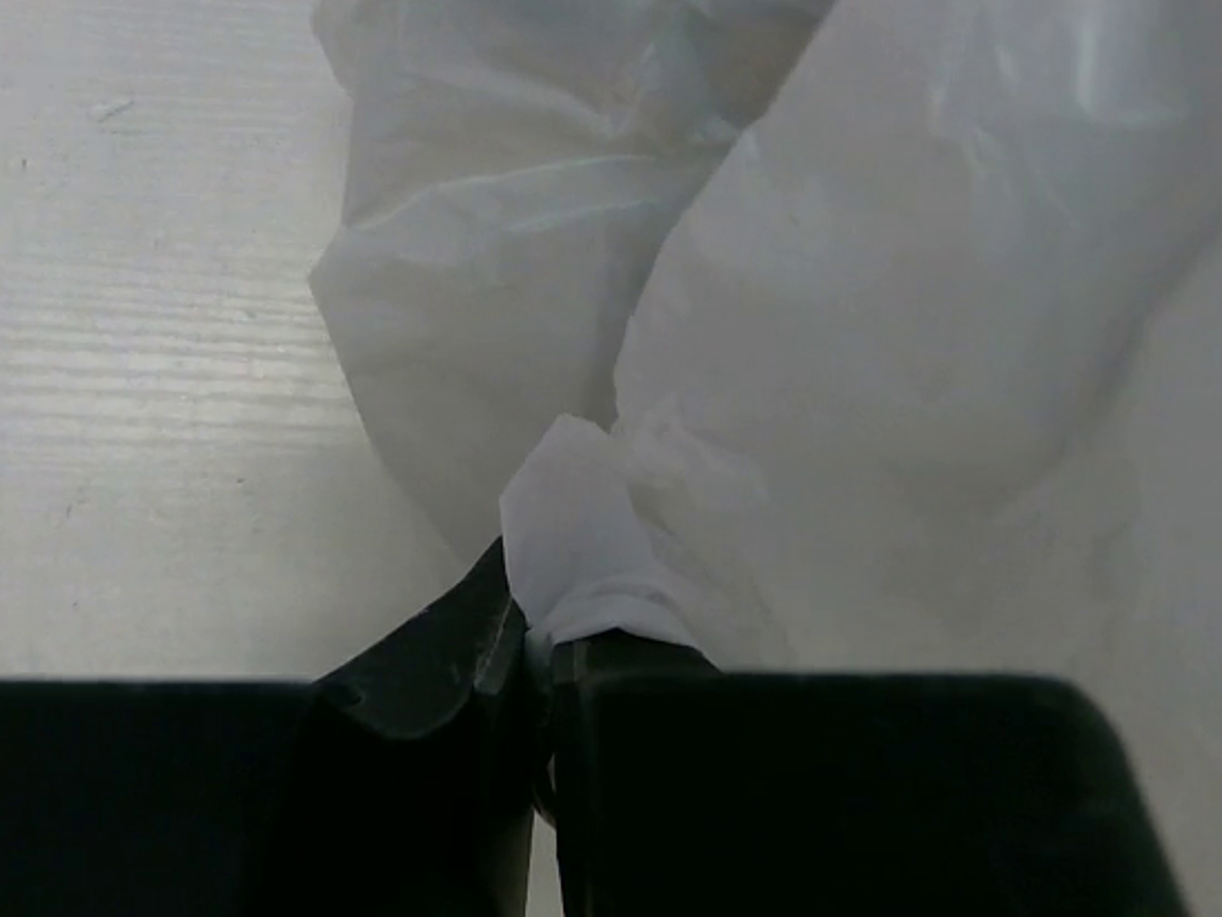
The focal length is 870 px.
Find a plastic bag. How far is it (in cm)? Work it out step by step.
Pixel: (555, 56)
Edge pixels: (314, 22), (673, 219)
Size in the image = √((673 − 314)² + (219 − 22)²) = 409 px
Actual size ≈ 8.9 cm
Distance from the camera = focal length × actual size / size in the image = 870 × 8.9 / 409 = 18.9 cm
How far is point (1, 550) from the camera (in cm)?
17.6
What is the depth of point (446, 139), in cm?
18.7
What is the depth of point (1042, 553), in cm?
21.2
